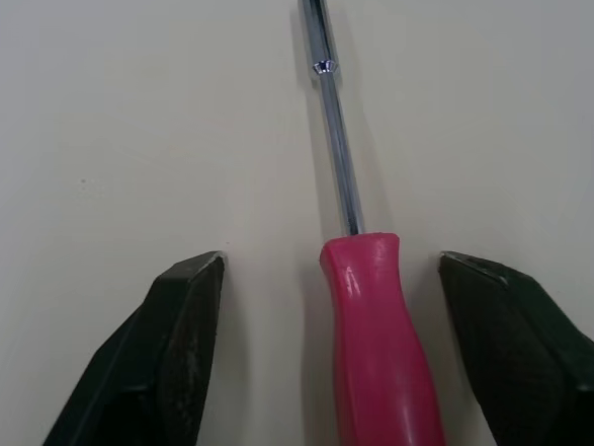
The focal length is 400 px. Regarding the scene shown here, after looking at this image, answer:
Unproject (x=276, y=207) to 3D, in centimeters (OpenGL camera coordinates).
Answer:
(-0.5, 0.4, -10.8)

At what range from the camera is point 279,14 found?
0.134 metres

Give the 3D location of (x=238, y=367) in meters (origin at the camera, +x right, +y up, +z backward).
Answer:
(-0.014, -0.034, -0.094)

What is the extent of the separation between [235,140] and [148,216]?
3.3 cm

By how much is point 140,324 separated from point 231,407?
38 millimetres

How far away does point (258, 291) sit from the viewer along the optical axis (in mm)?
101

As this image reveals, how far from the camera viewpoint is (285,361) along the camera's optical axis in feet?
0.313

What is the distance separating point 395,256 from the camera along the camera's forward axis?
0.087 metres

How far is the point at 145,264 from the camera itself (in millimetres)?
101

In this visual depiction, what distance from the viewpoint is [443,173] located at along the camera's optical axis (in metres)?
0.112

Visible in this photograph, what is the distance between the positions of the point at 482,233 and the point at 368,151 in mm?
38

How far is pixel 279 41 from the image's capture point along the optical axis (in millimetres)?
130

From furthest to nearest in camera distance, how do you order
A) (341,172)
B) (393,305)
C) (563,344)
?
(341,172) → (393,305) → (563,344)

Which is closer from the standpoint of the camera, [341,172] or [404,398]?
[404,398]

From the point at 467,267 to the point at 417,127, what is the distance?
0.155 ft

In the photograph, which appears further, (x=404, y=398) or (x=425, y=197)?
(x=425, y=197)

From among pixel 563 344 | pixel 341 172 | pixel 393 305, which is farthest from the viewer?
pixel 341 172

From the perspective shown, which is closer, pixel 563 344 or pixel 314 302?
pixel 563 344

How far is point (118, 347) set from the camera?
0.063m

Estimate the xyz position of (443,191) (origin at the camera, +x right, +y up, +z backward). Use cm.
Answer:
(4.1, 0.9, -10.9)

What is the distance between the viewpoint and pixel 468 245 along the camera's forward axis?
0.103 m
